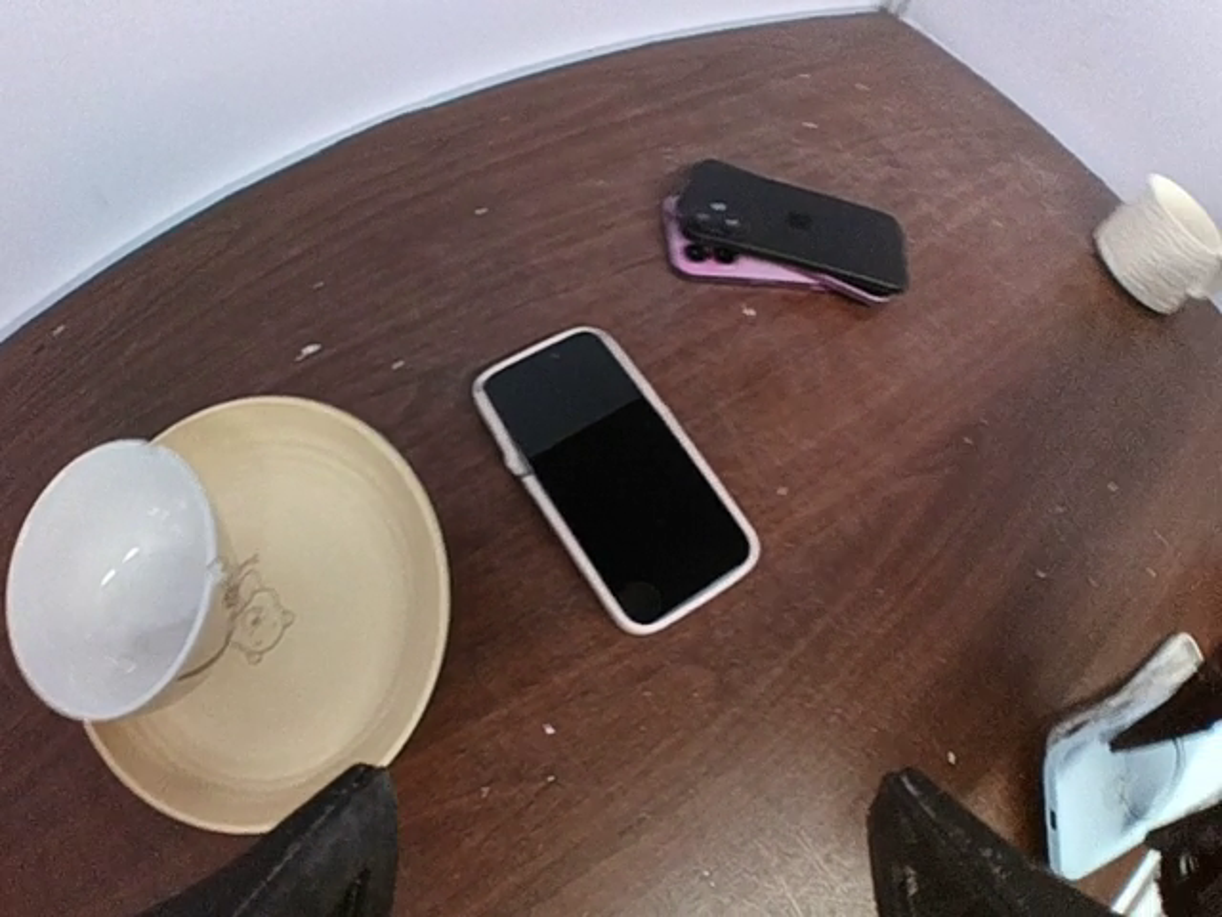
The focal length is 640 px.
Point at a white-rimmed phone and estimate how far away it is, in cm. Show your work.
Position in the image: (638, 507)
Edge pixels: (527, 348), (702, 601)
Span in pixels = √((702 - 527)² + (601 - 348)²) = 308 px
True span ≈ 15.2 cm
Depth = focal length · true span / span in pixels = 640 · 15.2 / 308 = 31.6 cm
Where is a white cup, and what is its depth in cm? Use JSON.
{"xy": [1159, 243], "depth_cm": 38.2}
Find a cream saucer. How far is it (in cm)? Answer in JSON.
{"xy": [319, 686], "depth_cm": 25.1}
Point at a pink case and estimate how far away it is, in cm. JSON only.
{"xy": [749, 268], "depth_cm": 36.6}
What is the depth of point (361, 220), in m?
0.367
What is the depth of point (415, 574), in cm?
27.0
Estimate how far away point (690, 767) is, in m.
0.260
